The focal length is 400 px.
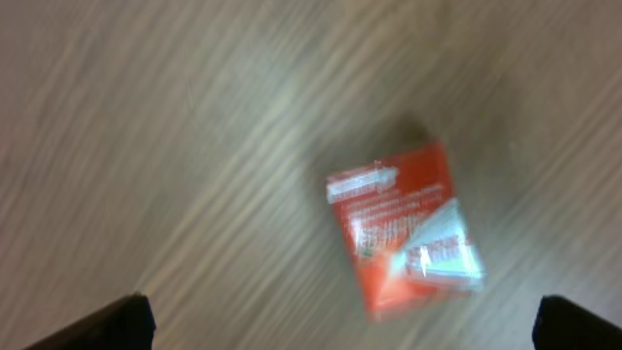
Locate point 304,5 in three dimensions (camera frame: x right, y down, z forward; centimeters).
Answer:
(-0.3, -10.3, 24.2)

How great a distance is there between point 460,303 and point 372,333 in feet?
0.203

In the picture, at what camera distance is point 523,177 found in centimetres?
24.3

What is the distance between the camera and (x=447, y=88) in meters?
0.240

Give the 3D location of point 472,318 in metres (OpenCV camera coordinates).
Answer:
(0.108, 0.096, 0.260)

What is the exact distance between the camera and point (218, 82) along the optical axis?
255 millimetres

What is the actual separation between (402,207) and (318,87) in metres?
0.090

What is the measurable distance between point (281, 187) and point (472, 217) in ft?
0.408

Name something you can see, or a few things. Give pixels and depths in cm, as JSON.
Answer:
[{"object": "red box", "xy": [403, 229], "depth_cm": 22.4}]

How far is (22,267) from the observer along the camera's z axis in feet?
0.948

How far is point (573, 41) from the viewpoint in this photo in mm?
228

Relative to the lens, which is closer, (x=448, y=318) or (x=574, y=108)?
(x=574, y=108)

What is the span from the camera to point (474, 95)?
23.9 cm

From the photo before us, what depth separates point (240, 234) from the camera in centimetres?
26.8

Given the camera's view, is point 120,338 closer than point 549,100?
Yes

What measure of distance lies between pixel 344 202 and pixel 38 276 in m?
0.222

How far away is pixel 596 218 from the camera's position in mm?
242
